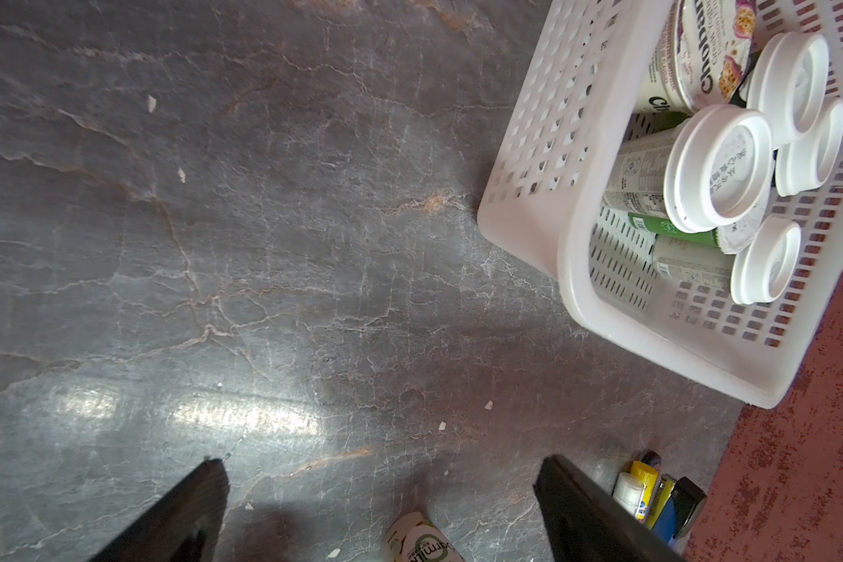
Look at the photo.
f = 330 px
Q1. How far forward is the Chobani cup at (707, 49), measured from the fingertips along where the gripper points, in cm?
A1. 18.7 centimeters in the pointing direction.

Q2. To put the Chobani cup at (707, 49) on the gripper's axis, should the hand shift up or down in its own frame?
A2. Move the gripper up.

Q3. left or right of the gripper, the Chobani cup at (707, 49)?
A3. It's right for the Chobani cup at (707, 49).

